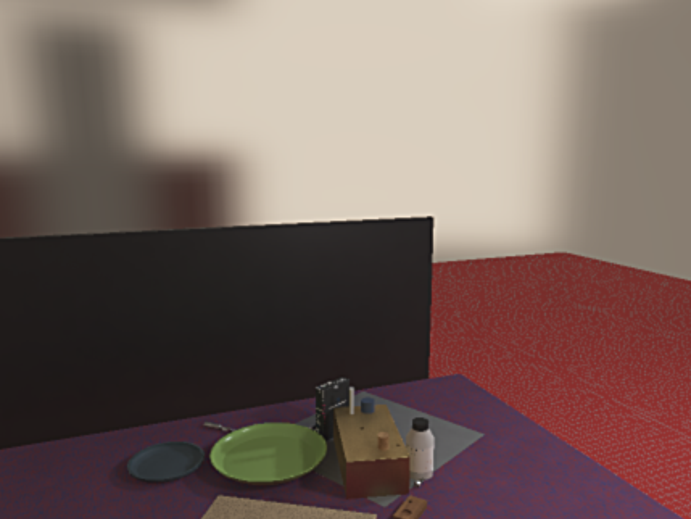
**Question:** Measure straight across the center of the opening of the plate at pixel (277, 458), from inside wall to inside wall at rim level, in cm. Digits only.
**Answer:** 21.2

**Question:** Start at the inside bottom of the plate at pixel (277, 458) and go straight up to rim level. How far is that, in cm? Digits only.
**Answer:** 1.9

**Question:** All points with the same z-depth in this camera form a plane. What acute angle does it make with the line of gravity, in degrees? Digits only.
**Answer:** 11

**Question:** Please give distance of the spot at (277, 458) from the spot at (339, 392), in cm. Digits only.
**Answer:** 17.9

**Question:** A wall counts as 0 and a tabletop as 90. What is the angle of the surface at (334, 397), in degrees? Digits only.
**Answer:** 1

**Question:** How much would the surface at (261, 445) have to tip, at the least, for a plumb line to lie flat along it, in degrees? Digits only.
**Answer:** 89

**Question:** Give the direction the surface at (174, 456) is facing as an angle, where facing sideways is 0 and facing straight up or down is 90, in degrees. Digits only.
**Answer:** 88

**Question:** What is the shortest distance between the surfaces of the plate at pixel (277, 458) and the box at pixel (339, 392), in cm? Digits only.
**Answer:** 1.0

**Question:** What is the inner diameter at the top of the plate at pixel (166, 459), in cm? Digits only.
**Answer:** 12.8

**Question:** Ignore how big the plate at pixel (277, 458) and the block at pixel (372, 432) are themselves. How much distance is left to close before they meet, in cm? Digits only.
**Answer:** 2.0

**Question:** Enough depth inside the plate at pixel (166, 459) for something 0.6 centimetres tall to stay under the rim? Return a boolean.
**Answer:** true

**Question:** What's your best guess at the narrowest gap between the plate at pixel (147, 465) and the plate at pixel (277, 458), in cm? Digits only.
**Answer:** 1.7

